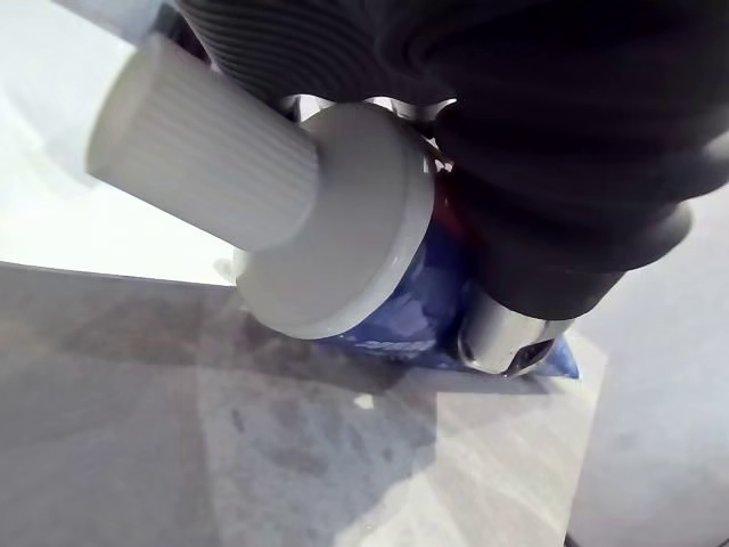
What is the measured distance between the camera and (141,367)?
0.064 meters

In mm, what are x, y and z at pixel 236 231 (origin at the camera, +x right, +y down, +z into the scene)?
(-24, -9, 61)

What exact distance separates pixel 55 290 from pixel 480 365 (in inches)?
3.56

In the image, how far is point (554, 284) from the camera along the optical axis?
0.063 m

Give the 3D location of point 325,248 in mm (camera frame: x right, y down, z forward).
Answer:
(-9, -6, 62)

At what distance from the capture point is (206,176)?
6.5 centimetres

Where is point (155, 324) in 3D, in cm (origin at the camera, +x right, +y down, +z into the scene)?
(-4.6, 0.9, 7.3)

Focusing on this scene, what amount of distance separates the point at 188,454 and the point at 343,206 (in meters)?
0.049

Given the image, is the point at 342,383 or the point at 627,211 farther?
the point at 342,383

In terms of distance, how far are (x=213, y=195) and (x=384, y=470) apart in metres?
0.065

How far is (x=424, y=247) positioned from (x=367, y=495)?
0.155 feet

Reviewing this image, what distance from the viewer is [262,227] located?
0.062 m

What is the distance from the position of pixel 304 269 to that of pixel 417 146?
0.030m

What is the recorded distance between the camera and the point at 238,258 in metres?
0.067

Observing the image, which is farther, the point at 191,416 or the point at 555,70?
the point at 191,416

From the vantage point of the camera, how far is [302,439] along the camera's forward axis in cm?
6.6

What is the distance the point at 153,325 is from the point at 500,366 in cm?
7.8

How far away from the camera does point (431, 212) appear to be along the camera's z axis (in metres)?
0.061

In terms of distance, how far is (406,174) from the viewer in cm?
5.8

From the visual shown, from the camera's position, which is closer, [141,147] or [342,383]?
[141,147]

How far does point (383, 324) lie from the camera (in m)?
0.065
